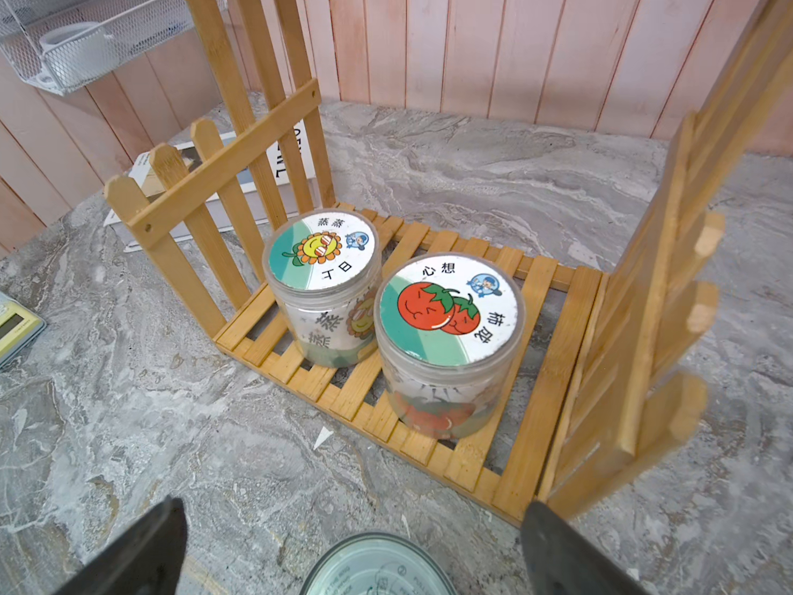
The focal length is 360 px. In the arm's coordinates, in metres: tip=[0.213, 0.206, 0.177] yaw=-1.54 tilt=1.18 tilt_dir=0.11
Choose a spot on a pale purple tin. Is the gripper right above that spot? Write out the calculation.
Pale purple tin: pixel (376, 594)
Going straight down, the gripper lands at: (388, 571)
Offset right in the picture ≈ -0.005 m
Offset up in the picture ≈ -0.008 m
Picture right, in the arm's axes = (cos(yaw), sin(yaw)) = (cos(-1.54), sin(-1.54)) = (0.031, -1.000)
Picture up, in the arm's axes = (-sin(yaw), cos(yaw)) = (1.000, 0.031)
Move = offset right × picture right + offset up × picture up = -0.005 × (0.031, -1.000) + (-0.008) × (1.000, 0.031) = (-0.008, 0.005) m
Goal = tip + move = (0.213, 0.206) + (-0.008, 0.005) = (0.205, 0.211) m
Length of the move = √((-0.008)² + 0.005²) = 0.009 m
Lined up (within 0.02 m)? 0.009 < 0.02, so yes
